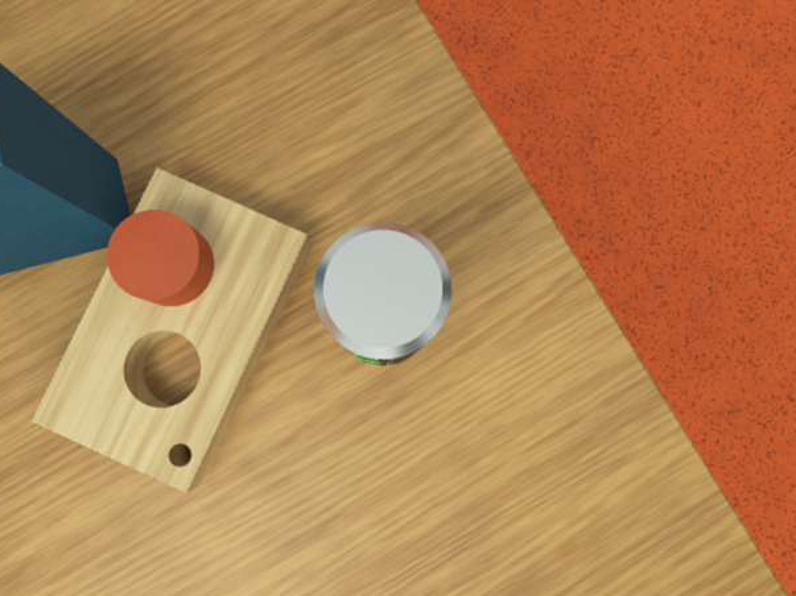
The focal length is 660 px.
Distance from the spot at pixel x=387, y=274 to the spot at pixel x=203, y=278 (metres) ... 0.134
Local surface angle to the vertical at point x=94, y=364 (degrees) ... 90
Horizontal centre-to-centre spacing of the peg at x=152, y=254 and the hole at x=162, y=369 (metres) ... 0.056
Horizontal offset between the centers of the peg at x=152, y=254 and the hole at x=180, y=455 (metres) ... 0.102
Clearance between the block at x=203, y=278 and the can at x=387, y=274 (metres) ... 0.029
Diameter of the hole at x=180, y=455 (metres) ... 0.012
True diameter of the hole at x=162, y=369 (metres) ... 0.041
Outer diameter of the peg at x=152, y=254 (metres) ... 0.046
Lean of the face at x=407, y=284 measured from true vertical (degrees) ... 90
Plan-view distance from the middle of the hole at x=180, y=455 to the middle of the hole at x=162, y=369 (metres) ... 0.047
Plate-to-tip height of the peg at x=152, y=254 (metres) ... 0.030
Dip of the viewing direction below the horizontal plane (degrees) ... 83
